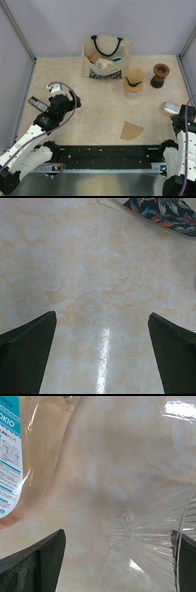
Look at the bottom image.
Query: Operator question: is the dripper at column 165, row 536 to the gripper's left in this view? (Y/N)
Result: N.
